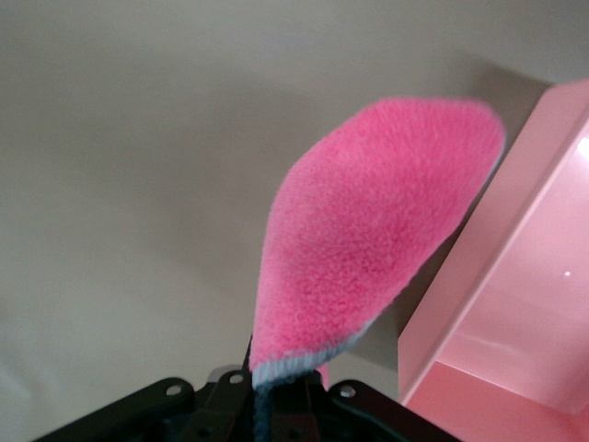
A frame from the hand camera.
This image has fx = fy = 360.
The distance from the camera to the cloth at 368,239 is 145mm.
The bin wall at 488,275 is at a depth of 262mm.
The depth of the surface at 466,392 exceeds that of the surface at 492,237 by 104mm.
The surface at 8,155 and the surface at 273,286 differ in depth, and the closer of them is the surface at 273,286.
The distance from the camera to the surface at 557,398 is 401mm.
